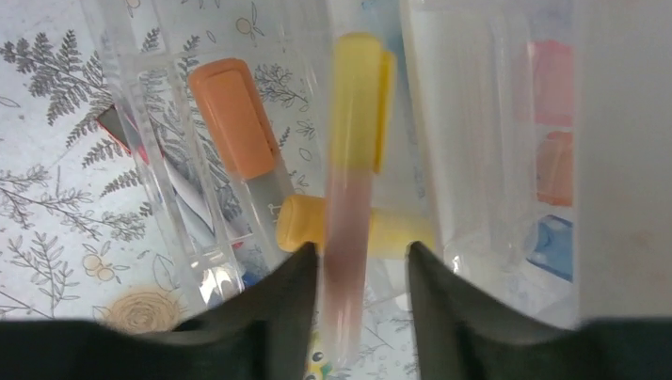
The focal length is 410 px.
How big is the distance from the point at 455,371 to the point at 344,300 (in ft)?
0.23

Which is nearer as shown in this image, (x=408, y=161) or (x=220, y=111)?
(x=220, y=111)

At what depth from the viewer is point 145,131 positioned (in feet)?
0.76

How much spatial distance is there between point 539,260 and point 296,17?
0.19 metres

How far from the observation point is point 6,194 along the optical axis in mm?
218

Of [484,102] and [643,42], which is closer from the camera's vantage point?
[643,42]

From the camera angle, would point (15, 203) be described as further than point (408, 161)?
No

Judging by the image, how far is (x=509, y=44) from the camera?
12.2 cm

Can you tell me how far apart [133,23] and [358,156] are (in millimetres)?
162

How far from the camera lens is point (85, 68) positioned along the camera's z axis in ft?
0.71

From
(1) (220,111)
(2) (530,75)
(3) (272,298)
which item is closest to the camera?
(3) (272,298)

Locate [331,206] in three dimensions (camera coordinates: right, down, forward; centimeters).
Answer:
(-0.1, 0.5, 13.2)

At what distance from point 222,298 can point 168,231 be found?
58mm

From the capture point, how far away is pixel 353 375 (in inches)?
12.96

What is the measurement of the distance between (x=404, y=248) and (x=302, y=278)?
9.5 cm

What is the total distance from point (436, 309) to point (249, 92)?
0.11 meters

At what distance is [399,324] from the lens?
0.33 meters

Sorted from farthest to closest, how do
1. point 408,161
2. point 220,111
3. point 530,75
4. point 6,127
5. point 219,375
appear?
point 408,161 > point 6,127 > point 220,111 > point 530,75 > point 219,375

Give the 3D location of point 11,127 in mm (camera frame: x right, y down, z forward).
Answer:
(-160, -31, 212)

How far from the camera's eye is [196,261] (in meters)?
0.26

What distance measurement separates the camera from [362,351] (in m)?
0.33

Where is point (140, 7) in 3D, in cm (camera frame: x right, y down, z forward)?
(-10.0, -9.4, 21.7)

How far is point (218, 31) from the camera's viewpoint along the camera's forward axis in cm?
23.2
